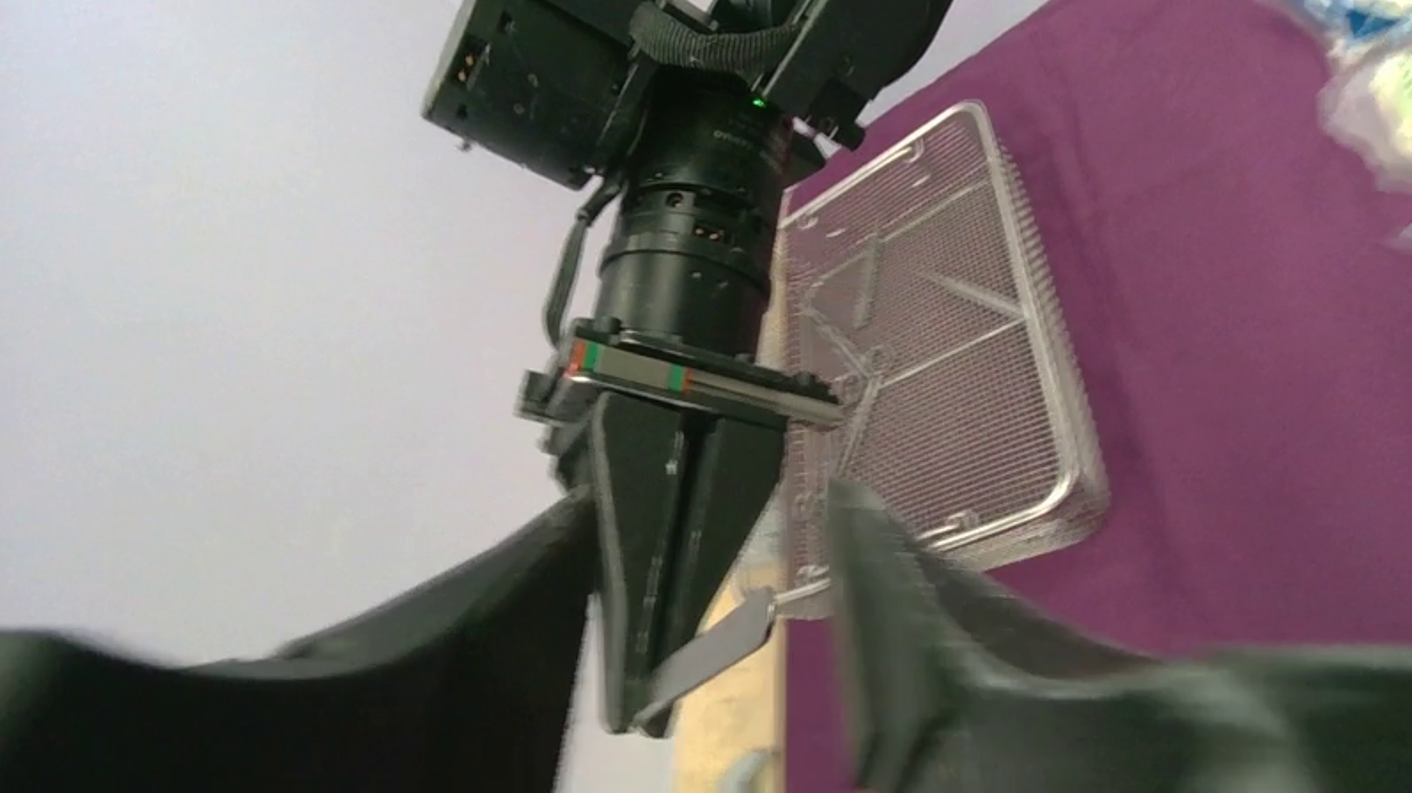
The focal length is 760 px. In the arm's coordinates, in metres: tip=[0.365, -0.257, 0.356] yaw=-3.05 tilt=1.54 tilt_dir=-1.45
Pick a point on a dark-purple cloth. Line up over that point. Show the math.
Dark-purple cloth: pixel (1290, 351)
Where the gripper would land: (1288, 765)
Error right in the picture ≈ 0.079 m
Error up in the picture ≈ 0.190 m
Picture right, in the arm's axes = (cos(yaw), sin(yaw)) = (cos(-3.05), sin(-3.05)) = (-0.996, -0.091)
Picture up, in the arm's axes = (-sin(yaw), cos(yaw)) = (0.091, -0.996)
Move = error right × picture right + error up × picture up = 0.079 × (-0.996, -0.091) + 0.190 × (0.091, -0.996) = (-0.061, -0.196) m
Goal = tip + move = (0.365, -0.257) + (-0.061, -0.196) = (0.304, -0.453) m
Distance to move = √((-0.061)² + (-0.196)²) = 0.205 m
Lined up before moving (within 0.02 m)? 0.205 ≥ 0.02, so no
